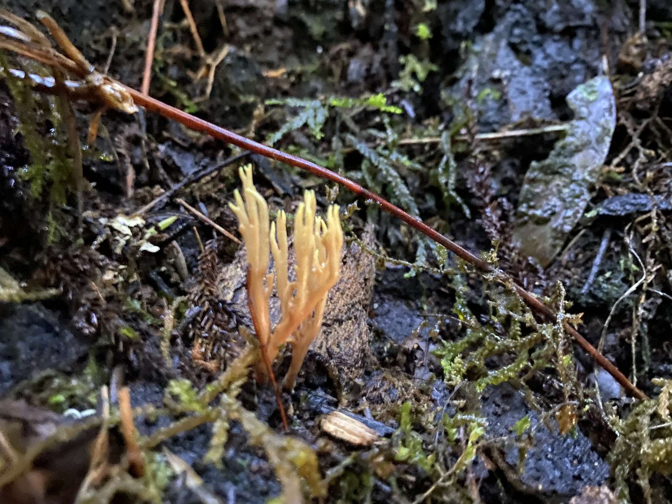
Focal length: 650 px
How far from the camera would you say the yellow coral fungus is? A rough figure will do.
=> That's 13 cm.
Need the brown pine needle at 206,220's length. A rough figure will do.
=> Roughly 2 cm.
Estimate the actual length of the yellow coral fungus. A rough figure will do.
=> 4 cm.
